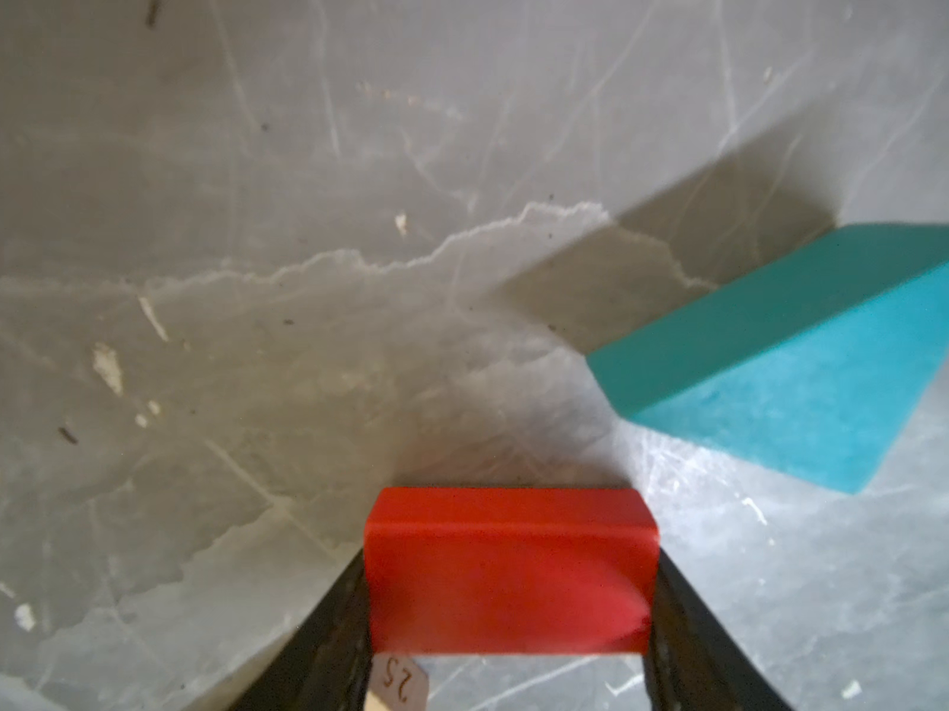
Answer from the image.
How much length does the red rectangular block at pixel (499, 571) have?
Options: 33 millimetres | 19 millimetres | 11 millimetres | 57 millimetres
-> 57 millimetres
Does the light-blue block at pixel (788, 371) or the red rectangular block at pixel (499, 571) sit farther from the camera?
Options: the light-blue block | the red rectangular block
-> the red rectangular block
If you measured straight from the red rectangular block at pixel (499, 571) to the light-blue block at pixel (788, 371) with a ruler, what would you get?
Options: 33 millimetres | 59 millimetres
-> 59 millimetres
